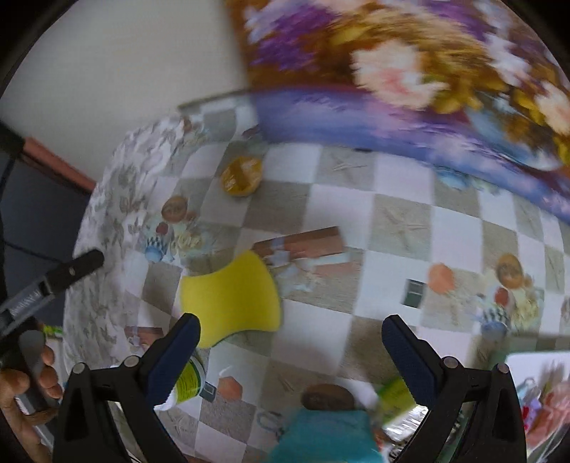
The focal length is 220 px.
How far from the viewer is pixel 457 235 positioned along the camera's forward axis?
0.177 meters

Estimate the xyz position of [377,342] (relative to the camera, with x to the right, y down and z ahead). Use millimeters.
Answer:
(81, 84, 176)

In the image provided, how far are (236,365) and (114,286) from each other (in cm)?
25.5

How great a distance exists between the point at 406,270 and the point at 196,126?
37.3cm

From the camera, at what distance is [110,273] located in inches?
11.23

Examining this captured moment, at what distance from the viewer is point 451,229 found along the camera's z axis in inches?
7.09

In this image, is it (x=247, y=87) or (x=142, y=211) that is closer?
(x=247, y=87)

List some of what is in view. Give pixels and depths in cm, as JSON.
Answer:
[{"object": "checkered tablecloth", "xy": [392, 221], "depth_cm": 19.9}, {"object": "green label", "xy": [189, 381], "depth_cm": 17.5}, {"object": "yellow hourglass-shaped sponge", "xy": [232, 296], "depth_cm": 18.8}, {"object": "purple flower painting", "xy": [410, 89], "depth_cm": 13.9}]

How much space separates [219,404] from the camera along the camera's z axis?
19.4 centimetres

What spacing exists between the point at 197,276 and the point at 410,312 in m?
0.207

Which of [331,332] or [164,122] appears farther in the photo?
[164,122]

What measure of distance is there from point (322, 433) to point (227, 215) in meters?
0.240

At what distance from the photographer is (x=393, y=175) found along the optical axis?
20.9cm

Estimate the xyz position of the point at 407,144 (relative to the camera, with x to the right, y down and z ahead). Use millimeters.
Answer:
(130, -116, 193)

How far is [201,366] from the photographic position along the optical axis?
207 millimetres

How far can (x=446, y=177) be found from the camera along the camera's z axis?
0.193 m

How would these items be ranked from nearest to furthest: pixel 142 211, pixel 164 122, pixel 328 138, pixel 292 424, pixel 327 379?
pixel 292 424, pixel 327 379, pixel 328 138, pixel 142 211, pixel 164 122

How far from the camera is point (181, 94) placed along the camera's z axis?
0.995 ft
